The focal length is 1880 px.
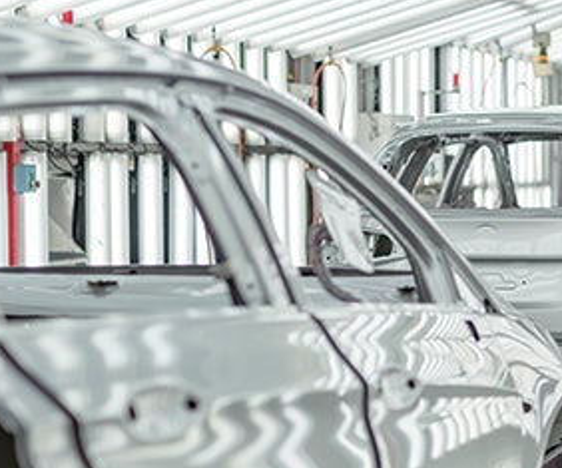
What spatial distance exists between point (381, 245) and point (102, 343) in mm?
6219

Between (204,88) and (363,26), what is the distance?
2028cm

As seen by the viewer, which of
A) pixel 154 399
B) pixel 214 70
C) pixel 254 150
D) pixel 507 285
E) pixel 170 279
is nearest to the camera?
pixel 154 399

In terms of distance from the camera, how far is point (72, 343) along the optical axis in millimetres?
2593

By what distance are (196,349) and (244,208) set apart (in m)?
0.54

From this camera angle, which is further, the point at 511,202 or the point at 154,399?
the point at 511,202

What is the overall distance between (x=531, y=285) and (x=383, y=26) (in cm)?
1584

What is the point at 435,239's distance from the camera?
438 centimetres

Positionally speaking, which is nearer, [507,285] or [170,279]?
[170,279]

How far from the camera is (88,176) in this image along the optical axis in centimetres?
1897

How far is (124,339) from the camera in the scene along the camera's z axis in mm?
2714

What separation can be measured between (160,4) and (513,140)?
10138 millimetres

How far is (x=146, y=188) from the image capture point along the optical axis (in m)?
20.3

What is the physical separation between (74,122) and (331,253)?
9383 mm

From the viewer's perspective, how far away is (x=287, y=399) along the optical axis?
3.11 meters

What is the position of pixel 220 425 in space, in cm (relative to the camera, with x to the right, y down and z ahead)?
(-9, 29, 286)

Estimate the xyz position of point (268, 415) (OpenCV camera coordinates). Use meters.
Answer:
(-0.02, 0.29, 3.03)

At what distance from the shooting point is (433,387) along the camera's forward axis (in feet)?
12.5

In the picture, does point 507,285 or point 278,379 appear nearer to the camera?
point 278,379

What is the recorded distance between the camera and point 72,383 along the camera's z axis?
2529 millimetres

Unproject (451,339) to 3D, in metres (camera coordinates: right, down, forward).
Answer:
(0.37, 0.23, 4.07)

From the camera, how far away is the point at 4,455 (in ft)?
8.06

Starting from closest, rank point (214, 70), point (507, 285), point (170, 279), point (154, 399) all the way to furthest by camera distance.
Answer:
1. point (154, 399)
2. point (214, 70)
3. point (170, 279)
4. point (507, 285)
